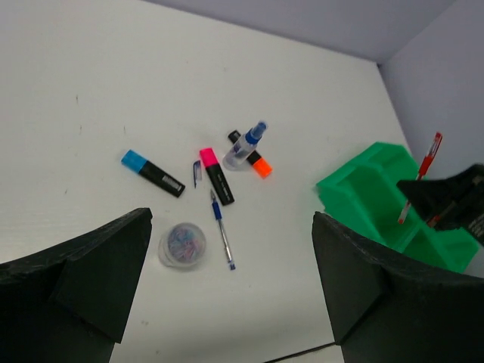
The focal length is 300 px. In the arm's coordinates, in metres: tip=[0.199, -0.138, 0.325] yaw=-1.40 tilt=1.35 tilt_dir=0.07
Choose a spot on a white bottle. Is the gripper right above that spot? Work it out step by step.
White bottle: at (246, 144)
Spot straight below the gripper: (140, 285)
Gap right in the image ~ 0.118 m
Gap up in the image ~ 0.211 m
Image right, in the arm's axes = (cos(yaw), sin(yaw)) = (cos(-1.40), sin(-1.40)) = (0.170, -0.985)
Image up, in the arm's axes = (-sin(yaw), cos(yaw)) = (0.985, 0.170)
Move = gap right * image right + gap up * image up = 0.118 * (0.170, -0.985) + 0.211 * (0.985, 0.170) = (0.228, -0.080) m
Goal = tip + move = (0.199, -0.138) + (0.228, -0.080) = (0.427, -0.218) m
Distance to move = sqrt(0.228**2 + (-0.080)**2) = 0.242 m
Lined up (within 0.02 m)? 0.242 >= 0.02, so no
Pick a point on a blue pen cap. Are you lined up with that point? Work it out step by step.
Blue pen cap: at (133, 160)
Spot straight below the gripper: (140, 285)
Gap right in the image ~ -0.039 m
Gap up in the image ~ 0.178 m
Image right, in the arm's axes = (cos(yaw), sin(yaw)) = (cos(-1.40), sin(-1.40)) = (0.170, -0.985)
Image up, in the arm's axes = (-sin(yaw), cos(yaw)) = (0.985, 0.170)
Move = gap right * image right + gap up * image up = -0.039 * (0.170, -0.985) + 0.178 * (0.985, 0.170) = (0.169, 0.069) m
Goal = tip + move = (0.199, -0.138) + (0.169, 0.069) = (0.368, -0.069) m
Distance to move = sqrt(0.169**2 + 0.069**2) = 0.183 m
Lined up (within 0.02 m)? 0.183 >= 0.02, so no
